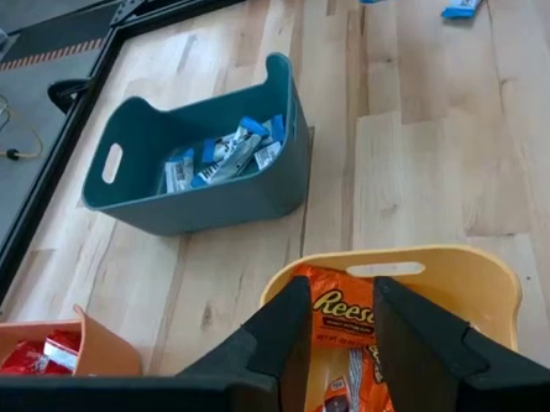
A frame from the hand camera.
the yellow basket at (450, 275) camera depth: 23.5 cm.
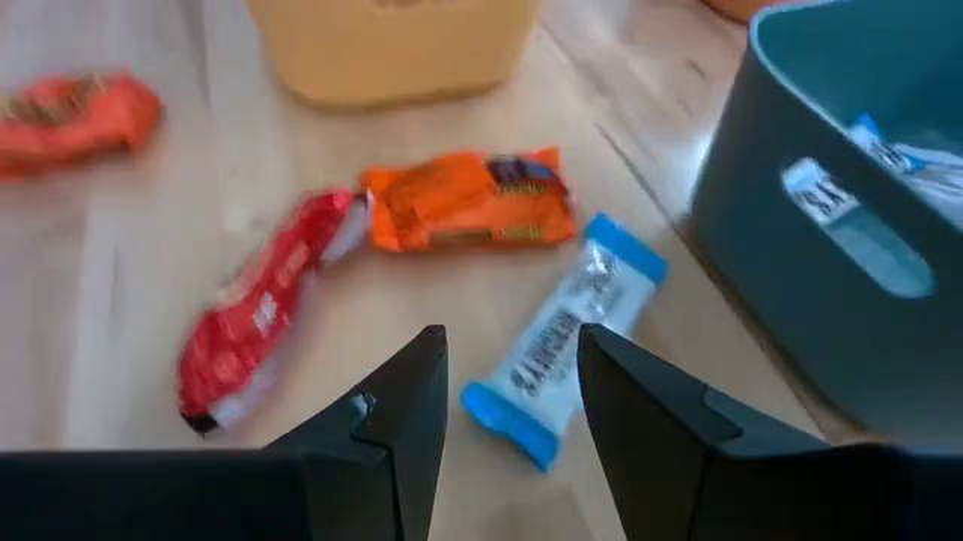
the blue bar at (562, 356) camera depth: 14.9 cm.
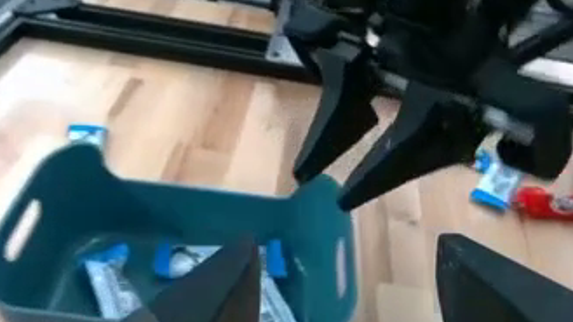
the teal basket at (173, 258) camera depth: 40.0 cm.
